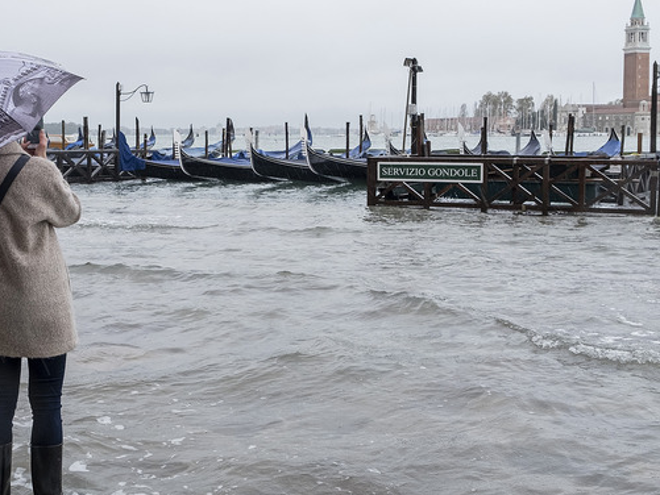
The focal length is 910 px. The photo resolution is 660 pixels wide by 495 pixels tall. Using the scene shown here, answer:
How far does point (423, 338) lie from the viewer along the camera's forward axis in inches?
249

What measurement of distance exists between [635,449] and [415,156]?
15.9 m

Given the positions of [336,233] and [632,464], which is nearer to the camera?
[632,464]

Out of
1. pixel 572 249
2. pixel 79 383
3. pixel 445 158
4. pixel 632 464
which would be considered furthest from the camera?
pixel 445 158

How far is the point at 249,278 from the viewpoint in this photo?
30.6 ft

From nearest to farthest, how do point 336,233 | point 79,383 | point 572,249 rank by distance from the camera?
point 79,383 → point 572,249 → point 336,233

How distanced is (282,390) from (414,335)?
1668 mm

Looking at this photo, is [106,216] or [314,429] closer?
[314,429]

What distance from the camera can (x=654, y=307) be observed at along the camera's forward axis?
24.7 ft

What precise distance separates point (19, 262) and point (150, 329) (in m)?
3.90

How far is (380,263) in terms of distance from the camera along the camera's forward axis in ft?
34.4

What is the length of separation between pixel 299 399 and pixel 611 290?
456 centimetres

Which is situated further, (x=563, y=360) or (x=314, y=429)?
(x=563, y=360)

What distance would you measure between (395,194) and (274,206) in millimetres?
2977

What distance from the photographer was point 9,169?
2900 millimetres

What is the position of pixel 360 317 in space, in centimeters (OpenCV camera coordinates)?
(24, 55, 713)

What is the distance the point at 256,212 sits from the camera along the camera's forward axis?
19908 millimetres

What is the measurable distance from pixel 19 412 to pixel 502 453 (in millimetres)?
2369

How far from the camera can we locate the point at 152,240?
44.7ft

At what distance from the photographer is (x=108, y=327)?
681cm

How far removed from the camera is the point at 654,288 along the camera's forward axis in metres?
8.54

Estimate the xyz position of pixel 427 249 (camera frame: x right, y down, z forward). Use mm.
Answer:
(1287, 26, 11962)

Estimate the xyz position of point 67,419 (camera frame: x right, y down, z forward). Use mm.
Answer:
(-1276, 837, 4443)
